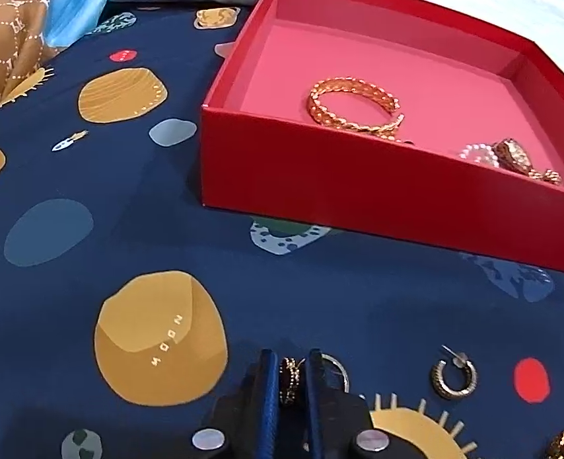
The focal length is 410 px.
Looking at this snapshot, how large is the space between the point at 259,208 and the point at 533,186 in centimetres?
11.0

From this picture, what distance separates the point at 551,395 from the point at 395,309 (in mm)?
80

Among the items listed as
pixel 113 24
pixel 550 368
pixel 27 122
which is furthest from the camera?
pixel 113 24

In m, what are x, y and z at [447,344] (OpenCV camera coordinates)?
(0.063, 0.043, 0.141)

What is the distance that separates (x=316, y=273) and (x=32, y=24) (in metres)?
0.28

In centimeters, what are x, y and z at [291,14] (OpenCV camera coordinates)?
(0.7, -18.4, 31.4)

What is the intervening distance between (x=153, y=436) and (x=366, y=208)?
0.11 meters

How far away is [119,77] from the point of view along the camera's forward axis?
0.772 ft

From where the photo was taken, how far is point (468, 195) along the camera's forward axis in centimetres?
14.4

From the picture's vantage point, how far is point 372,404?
124 mm

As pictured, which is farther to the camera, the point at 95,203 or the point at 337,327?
the point at 95,203

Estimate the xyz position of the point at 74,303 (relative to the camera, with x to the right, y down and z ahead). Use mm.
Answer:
(-75, 25, 131)

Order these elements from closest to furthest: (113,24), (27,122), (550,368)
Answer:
1. (550,368)
2. (27,122)
3. (113,24)

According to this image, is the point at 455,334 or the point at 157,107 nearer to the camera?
the point at 455,334

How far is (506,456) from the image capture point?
0.374ft

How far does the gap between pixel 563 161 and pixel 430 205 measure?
7.24 inches

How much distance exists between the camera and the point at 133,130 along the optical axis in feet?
0.66

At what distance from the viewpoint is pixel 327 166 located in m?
0.14

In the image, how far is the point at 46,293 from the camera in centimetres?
13.1

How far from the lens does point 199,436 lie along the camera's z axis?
7.7 centimetres

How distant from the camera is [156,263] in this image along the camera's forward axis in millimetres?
147

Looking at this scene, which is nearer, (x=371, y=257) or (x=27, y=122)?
(x=371, y=257)

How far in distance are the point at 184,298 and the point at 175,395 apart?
0.116 feet
